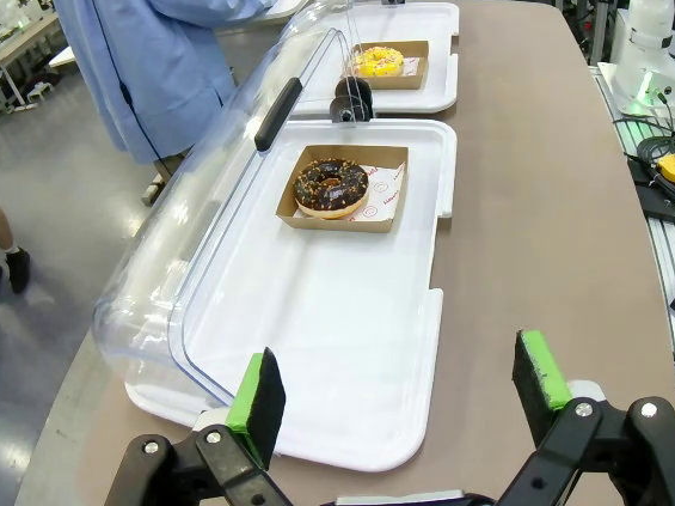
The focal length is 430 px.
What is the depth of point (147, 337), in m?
0.26
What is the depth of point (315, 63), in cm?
42.3
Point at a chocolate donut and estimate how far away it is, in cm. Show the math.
Location: (331, 184)
Endpoints: (293, 184), (367, 184)
Size in the image = 367 - 293 = 74 px
Physical size ≈ 9.2 cm
Distance from the camera = focal length × physical size / size in the image = 430 × 9.2 / 74 = 53.5 cm
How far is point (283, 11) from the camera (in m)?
1.14
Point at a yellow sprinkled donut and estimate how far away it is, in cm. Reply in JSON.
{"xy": [378, 60], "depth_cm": 72.8}
